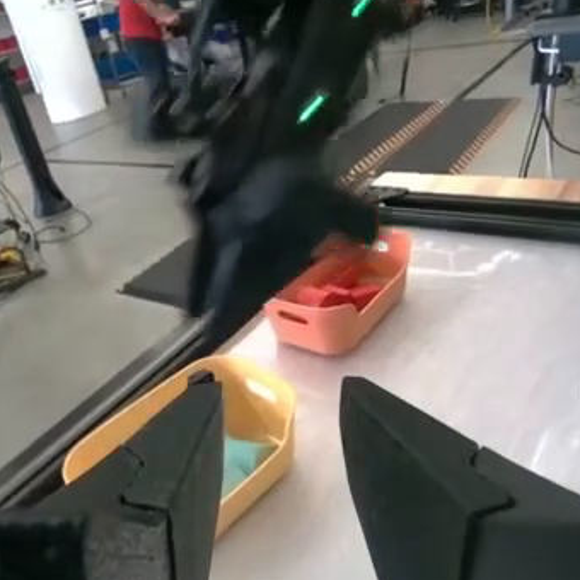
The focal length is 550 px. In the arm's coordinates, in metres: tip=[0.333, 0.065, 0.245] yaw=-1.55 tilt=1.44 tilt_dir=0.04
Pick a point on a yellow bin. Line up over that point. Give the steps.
Yellow bin: at (265, 410)
Going straight down, the gripper lands: below the picture
Error right in the picture ~ -0.017 m
Error up in the picture ~ 0.250 m
Picture right, in the arm's axes = (cos(yaw), sin(yaw)) = (cos(-1.55), sin(-1.55)) = (0.021, -1.000)
Picture up, in the arm's axes = (-sin(yaw), cos(yaw)) = (1.000, 0.021)
Move = error right * picture right + error up * picture up = -0.017 * (0.021, -1.000) + 0.250 * (1.000, 0.021) = (0.250, 0.022) m
Target = tip + move = (0.333, 0.065) + (0.250, 0.022) = (0.583, 0.087) m
Distance to move = sqrt(0.250**2 + 0.022**2) = 0.251 m
Lined up before moving (within 0.02 m)? 0.251 >= 0.02, so no
